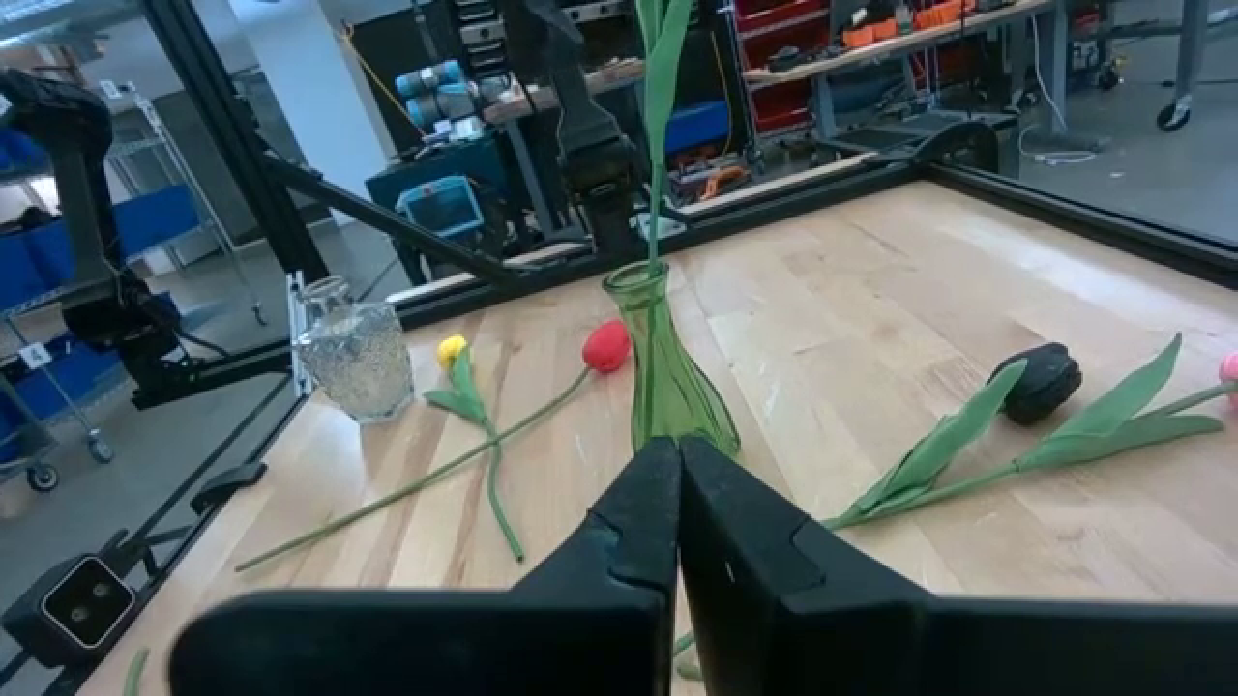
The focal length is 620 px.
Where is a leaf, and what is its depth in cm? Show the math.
Pixel: (910, 480)
Opposite edges: (881, 505), (1024, 369)
Size in pixels = sqrt((1024 - 881)^2 + (505 - 369)^2) = 197 px
Actual size: about 9.7 cm
Depth = focal length * actual size / size in pixels = 620 * 9.7 / 197 = 30.5 cm
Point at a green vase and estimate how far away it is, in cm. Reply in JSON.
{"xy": [677, 403], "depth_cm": 34.3}
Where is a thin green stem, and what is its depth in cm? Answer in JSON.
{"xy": [530, 418], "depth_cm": 48.1}
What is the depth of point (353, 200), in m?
0.690
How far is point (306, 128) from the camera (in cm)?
491.7
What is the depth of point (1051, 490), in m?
0.284
